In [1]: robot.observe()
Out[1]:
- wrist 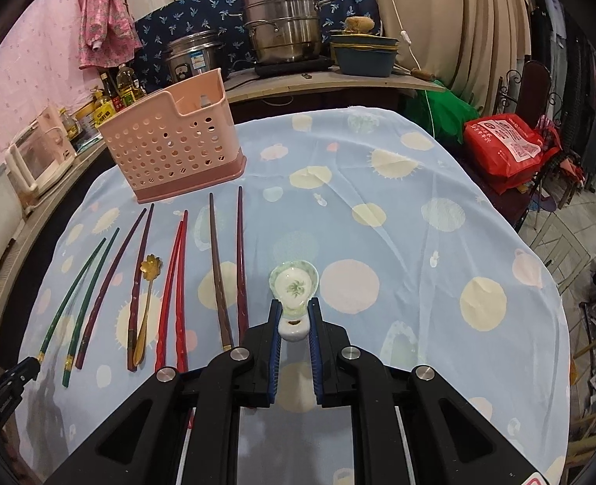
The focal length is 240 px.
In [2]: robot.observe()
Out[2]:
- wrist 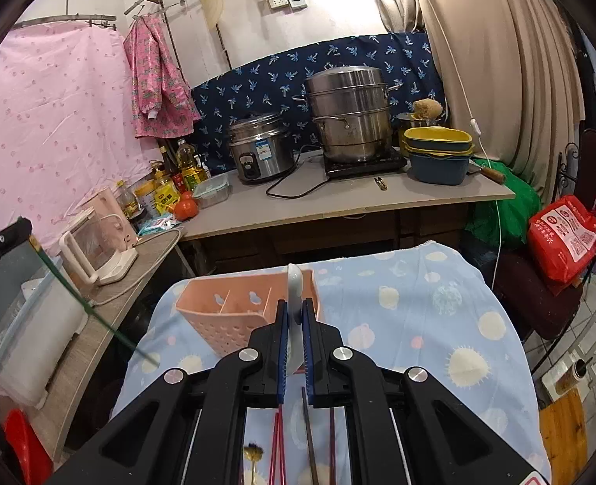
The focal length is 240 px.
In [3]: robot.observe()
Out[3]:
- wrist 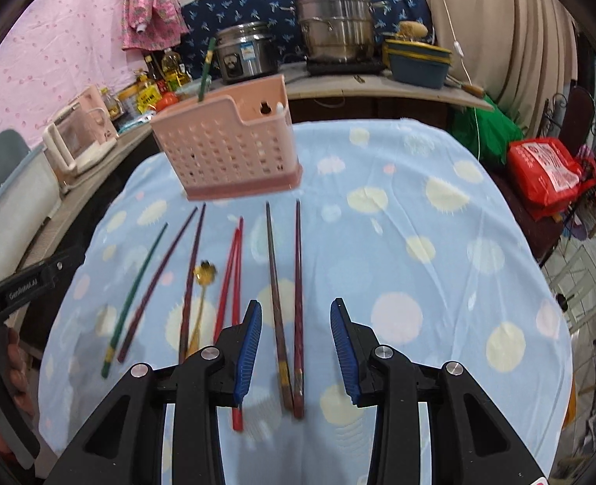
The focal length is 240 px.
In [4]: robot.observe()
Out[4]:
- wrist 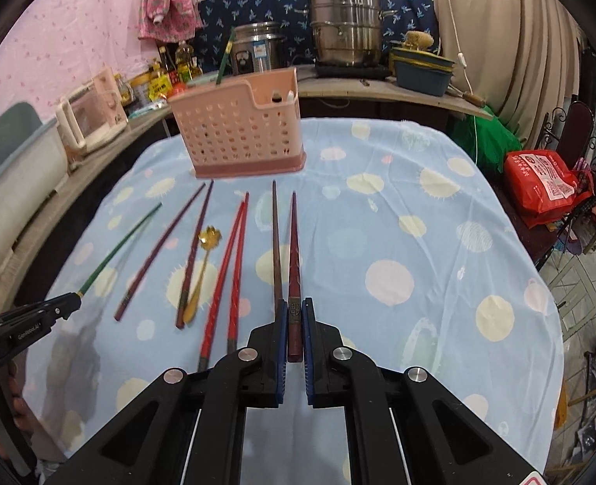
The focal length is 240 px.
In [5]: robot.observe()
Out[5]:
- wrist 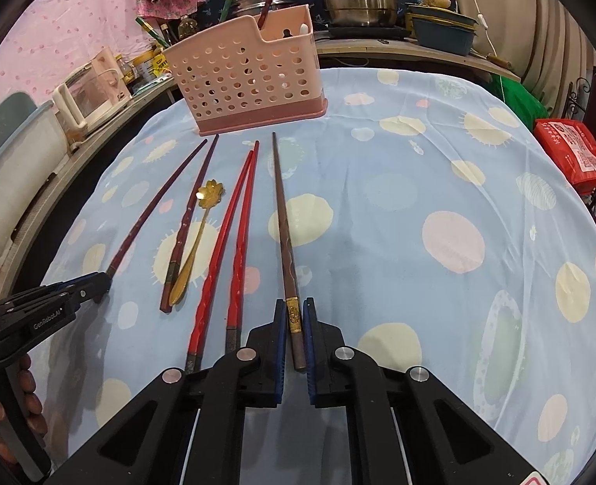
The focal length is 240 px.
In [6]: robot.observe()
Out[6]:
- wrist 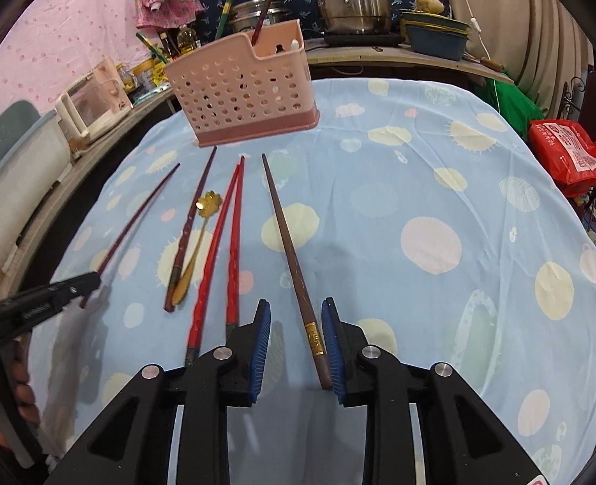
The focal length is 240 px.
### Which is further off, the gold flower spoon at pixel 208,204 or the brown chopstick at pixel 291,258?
gold flower spoon

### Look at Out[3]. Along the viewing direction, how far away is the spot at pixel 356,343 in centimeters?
8.3

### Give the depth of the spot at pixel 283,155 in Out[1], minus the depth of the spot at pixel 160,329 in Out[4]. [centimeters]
13.6

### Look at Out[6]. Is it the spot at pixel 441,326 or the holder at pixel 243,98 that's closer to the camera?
spot at pixel 441,326

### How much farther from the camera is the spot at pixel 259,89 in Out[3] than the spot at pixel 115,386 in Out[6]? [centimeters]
14.5

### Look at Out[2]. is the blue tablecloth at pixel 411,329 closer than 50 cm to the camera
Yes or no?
Yes

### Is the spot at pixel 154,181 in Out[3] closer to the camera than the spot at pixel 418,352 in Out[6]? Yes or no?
No

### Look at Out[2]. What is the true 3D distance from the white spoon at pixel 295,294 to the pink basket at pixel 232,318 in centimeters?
17.6

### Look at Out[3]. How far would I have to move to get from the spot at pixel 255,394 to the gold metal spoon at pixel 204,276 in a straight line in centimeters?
13.5

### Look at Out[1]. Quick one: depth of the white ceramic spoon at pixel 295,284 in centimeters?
14.6

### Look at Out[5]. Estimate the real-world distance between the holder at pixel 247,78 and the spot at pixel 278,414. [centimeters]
31.2

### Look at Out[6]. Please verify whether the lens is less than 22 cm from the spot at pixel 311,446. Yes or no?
Yes

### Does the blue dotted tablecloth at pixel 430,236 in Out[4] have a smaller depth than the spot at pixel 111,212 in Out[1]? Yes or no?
Yes

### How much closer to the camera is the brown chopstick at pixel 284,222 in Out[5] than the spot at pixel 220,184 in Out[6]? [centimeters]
8.2

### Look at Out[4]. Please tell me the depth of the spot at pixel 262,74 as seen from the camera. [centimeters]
28.9

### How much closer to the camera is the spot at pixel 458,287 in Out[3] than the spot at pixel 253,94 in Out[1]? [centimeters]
38.4

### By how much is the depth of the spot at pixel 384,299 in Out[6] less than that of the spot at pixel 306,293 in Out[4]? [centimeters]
7.5

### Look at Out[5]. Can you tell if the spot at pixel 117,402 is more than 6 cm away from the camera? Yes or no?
Yes

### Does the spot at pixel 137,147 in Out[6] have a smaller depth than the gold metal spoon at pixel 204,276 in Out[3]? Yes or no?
No

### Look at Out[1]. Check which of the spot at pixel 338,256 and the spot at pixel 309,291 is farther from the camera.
spot at pixel 338,256

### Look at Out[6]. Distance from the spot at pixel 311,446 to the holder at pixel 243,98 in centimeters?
34.0

